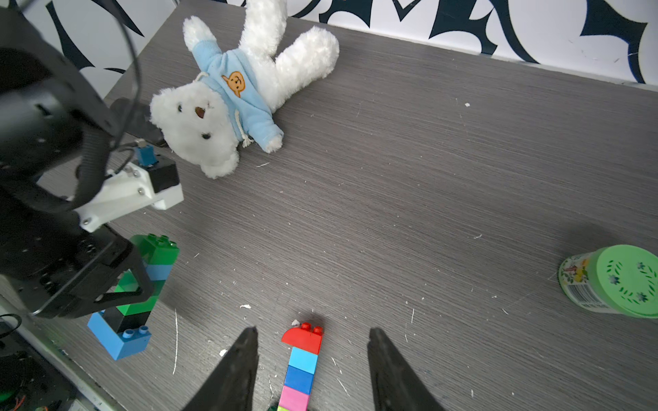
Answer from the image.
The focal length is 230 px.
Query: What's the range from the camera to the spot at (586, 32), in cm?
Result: 36.3
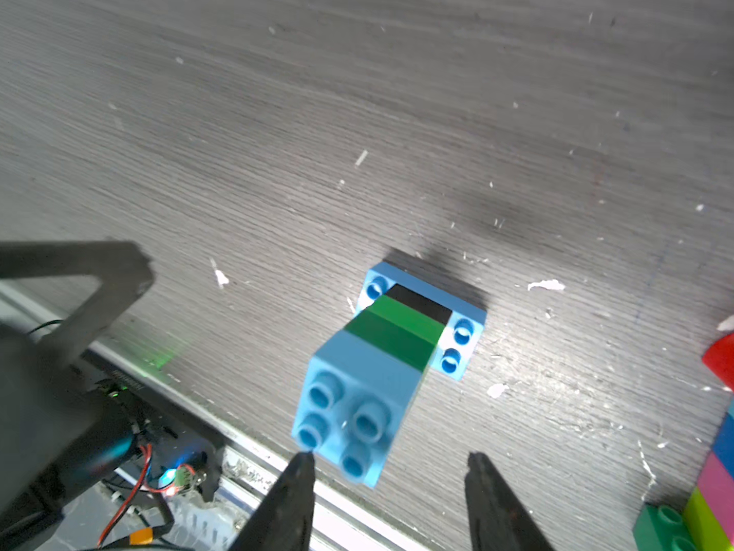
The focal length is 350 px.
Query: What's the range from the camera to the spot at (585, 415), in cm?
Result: 16.6
